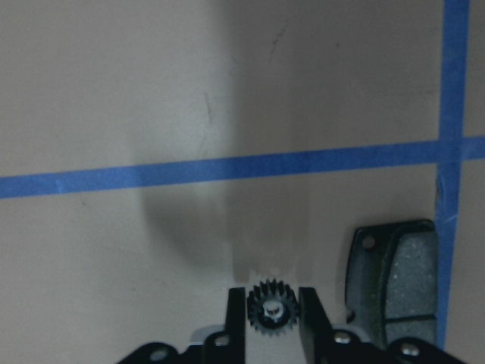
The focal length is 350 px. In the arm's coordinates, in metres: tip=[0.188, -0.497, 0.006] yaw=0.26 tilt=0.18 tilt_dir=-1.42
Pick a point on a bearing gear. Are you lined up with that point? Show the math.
Bearing gear: pixel (273, 307)
Spot straight below the gripper: (271, 309)
Error right in the picture: about 0.000 m
Error up in the picture: about 0.007 m
Picture right, in the arm's axes = (cos(yaw), sin(yaw)) = (cos(0.26), sin(0.26)) = (0.966, 0.257)
Picture up, in the arm's axes = (-sin(yaw), cos(yaw)) = (-0.257, 0.966)
Move = error right * picture right + error up * picture up = 0.000 * (0.966, 0.257) + 0.007 * (-0.257, 0.966) = (-0.002, 0.007) m
Target = tip + move = (0.188, -0.497) + (-0.002, 0.007) = (0.186, -0.490) m
Distance to move = sqrt((-0.002)^2 + 0.007^2) = 0.007 m
Lined up (within 0.02 m)? 0.007 < 0.02, so yes
